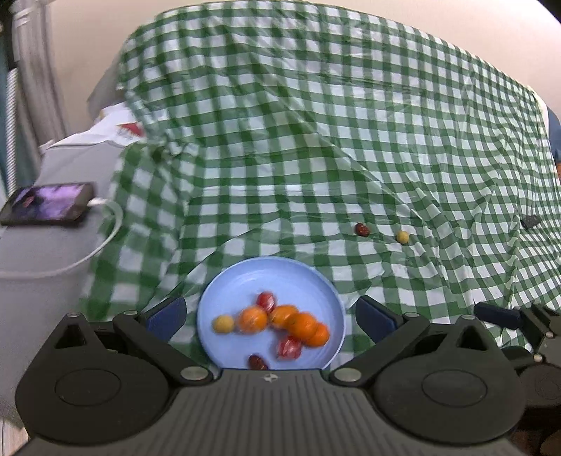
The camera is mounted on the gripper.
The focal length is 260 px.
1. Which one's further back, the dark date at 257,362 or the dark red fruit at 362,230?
The dark red fruit sits farther back.
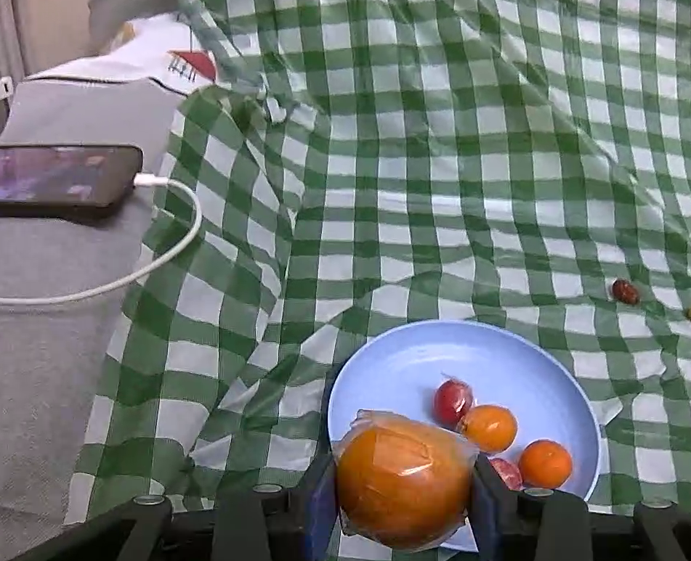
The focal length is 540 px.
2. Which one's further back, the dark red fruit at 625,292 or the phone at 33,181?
The dark red fruit sits farther back.
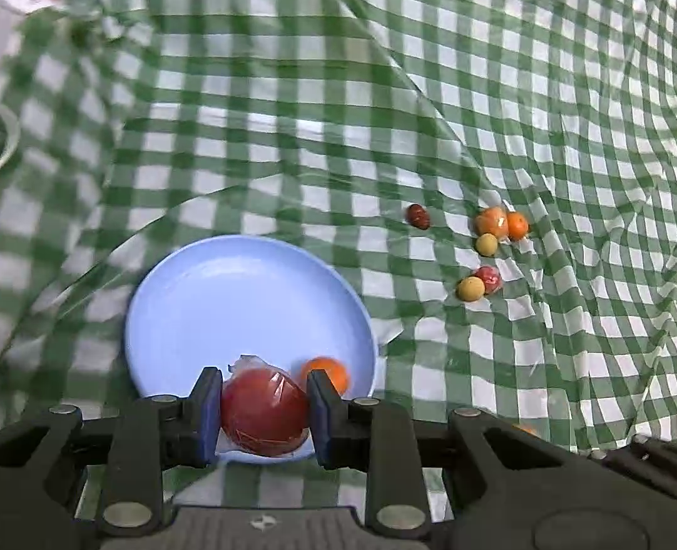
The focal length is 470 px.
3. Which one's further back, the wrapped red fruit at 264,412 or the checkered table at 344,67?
The checkered table sits farther back.
